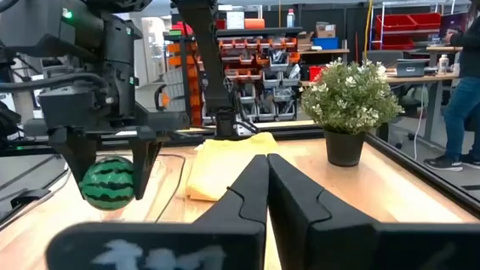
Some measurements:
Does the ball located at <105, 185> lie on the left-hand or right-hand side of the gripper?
left
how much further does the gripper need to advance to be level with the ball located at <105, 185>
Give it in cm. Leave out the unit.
15.8
